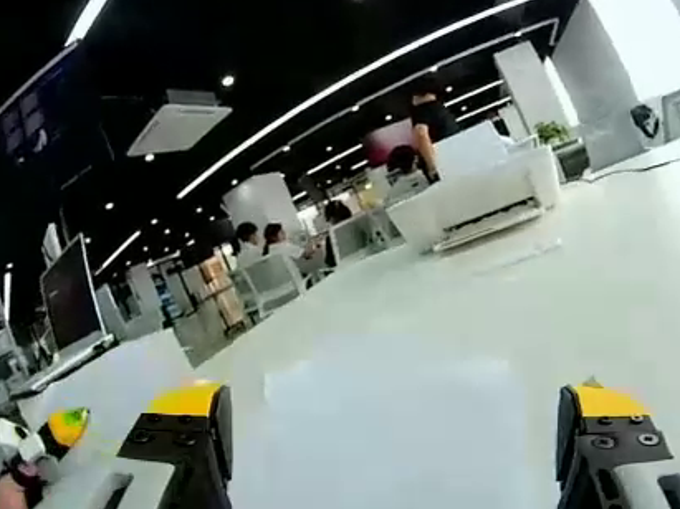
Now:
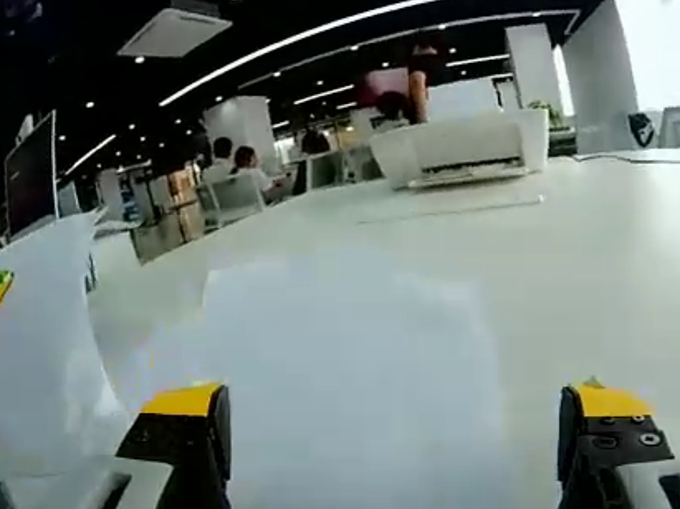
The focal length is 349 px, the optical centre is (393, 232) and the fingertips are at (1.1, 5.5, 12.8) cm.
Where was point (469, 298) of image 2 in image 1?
[502, 369]
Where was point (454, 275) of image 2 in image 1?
[489, 341]
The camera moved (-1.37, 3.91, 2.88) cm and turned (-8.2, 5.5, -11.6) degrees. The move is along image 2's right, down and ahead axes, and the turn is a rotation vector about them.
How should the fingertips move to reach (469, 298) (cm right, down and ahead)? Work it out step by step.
Same point in image 1: (502, 369)
Lens distortion: too large to triangulate
Estimated depth ~ 24.2 cm
Right of the camera ~ 5.4 cm
Down from the camera ~ 4.7 cm
Offset = (right, down, depth) - fingertips = (5.4, 4.7, 24.2) - (1.1, 5.5, 12.8) = (4.3, -0.8, 11.4) cm
Between the fingers? no
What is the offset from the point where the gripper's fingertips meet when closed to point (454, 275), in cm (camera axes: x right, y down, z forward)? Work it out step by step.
Same point in image 1: (489, 341)
Lens distortion: too large to triangulate
Estimated depth ~ 28.9 cm
Right of the camera = (x - centre x) * depth / focal length = (454 - 393) * 28.9 / 349 = 5.1 cm
Down from the camera = (y - centre y) * depth / focal length = (275 - 232) * 28.9 / 349 = 3.6 cm
Offset = (right, down, depth) - fingertips = (5.1, 3.6, 28.9) - (1.1, 5.5, 12.8) = (4.0, -1.9, 16.1) cm
Between the fingers? no
